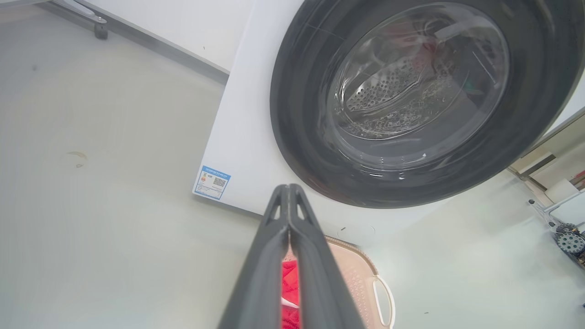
will need to grip the blue-edged sticker @ column 212, row 182, how wide is it
Roughly is fine.
69 millimetres
